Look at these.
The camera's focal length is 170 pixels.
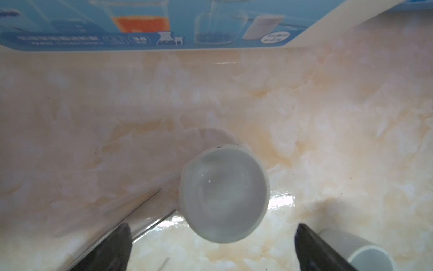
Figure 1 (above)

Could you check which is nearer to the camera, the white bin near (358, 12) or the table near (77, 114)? The white bin is closest.
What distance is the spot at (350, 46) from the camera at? Looks like 16.2 cm.
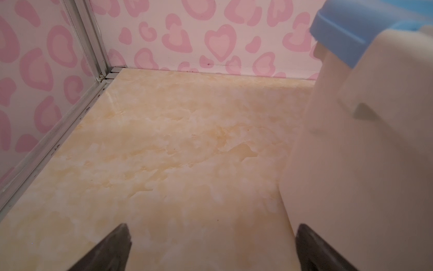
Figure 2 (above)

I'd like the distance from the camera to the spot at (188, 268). That's 16.2 cm.
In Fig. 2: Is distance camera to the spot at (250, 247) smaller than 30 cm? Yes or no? Yes.
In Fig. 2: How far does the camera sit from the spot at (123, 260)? About 8.8 cm.
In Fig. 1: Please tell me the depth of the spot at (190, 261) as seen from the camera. Its depth is about 14.4 cm.
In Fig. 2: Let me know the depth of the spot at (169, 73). I'd estimate 39.7 cm.
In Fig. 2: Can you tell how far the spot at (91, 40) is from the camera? It's 37.6 cm away.
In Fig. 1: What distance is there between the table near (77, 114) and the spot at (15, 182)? Roughly 6.3 cm.
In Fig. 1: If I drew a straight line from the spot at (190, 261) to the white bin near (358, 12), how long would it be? I get 19.4 cm.
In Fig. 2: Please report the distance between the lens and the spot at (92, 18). It's about 36.3 cm away.
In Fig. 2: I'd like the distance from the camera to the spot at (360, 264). I'd say 9.9 cm.
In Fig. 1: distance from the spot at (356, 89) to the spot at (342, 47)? Around 3.9 cm, point to point.
